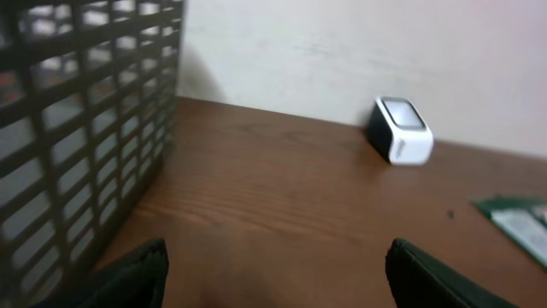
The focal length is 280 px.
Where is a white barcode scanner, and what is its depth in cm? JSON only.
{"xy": [399, 133], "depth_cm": 48.8}
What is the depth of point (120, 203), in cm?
27.0
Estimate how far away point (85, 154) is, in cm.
18.4
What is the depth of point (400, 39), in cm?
54.2
